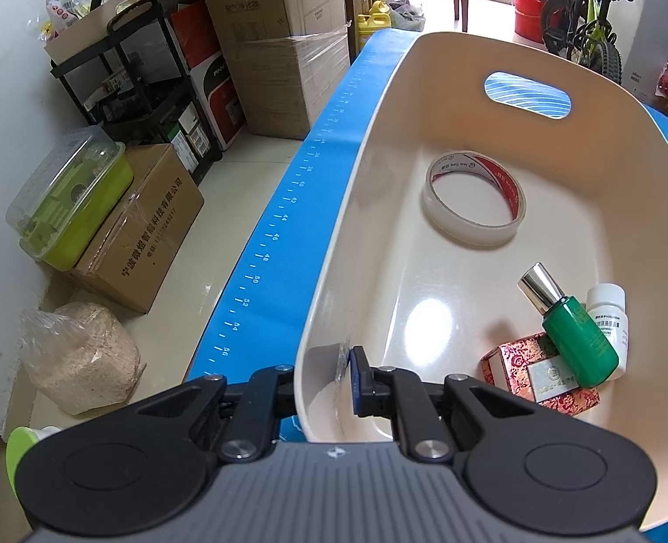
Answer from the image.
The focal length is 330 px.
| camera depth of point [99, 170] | 22.6in. |
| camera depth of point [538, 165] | 9.9in. |
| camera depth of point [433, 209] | 9.4in. |
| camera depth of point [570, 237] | 8.8in. |
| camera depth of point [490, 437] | 2.2in. |
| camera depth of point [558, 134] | 8.8in. |
